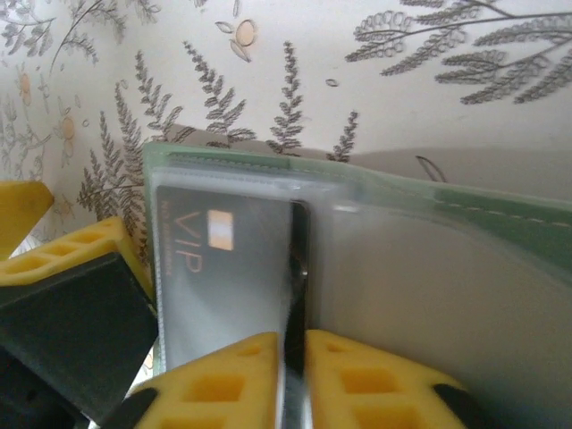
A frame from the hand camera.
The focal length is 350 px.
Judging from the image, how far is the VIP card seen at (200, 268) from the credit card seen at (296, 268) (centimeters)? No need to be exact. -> Roughly 4 centimeters.
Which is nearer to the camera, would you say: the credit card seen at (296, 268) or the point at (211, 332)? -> The credit card seen at (296, 268).
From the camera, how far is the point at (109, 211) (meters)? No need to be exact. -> Roughly 0.16 meters.
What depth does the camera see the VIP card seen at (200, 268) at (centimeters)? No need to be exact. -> Roughly 11 centimeters.
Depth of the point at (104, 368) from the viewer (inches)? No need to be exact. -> Roughly 5 inches.
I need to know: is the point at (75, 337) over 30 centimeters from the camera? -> No.
